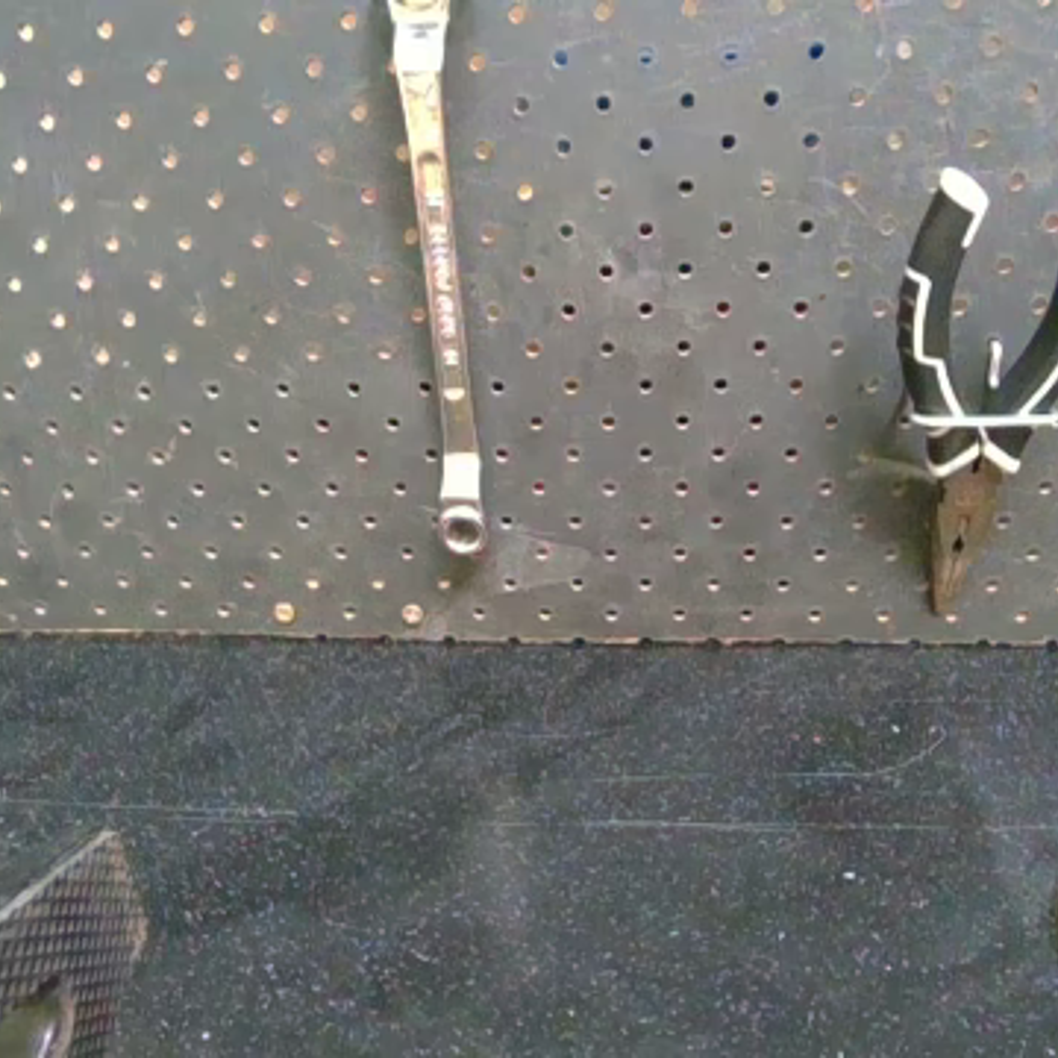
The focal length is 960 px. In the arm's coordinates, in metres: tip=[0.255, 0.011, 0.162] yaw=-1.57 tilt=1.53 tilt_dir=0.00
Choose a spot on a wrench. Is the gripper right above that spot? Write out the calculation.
Wrench: at (439, 280)
Spot straight below the gripper: below the picture
Gap right in the picture ≈ -0.059 m
Gap up in the picture ≈ 0.246 m
Picture right, in the arm's axes = (cos(yaw), sin(yaw)) = (cos(-1.57), sin(-1.57)) = (0.001, -1.000)
Picture up, in the arm's axes = (-sin(yaw), cos(yaw)) = (1.000, 0.001)
Move = gap right * picture right + gap up * picture up = -0.059 * (0.001, -1.000) + 0.246 * (1.000, 0.001) = (0.246, 0.059) m
New position = tip + move = (0.255, 0.011) + (0.246, 0.059) = (0.501, 0.070) m
Length of the move = sqrt(0.246^2 + 0.059^2) = 0.253 m
Lined up (within 0.02 m)? 0.253 >= 0.02, so no
